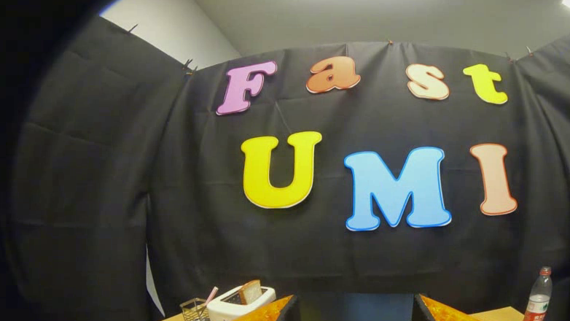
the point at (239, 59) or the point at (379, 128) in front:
point at (379, 128)
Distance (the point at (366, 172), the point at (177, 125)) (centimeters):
96
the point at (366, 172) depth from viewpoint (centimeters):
78
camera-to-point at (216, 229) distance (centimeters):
85
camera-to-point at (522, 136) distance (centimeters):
64
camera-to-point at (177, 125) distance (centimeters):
114
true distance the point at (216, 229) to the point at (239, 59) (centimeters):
104
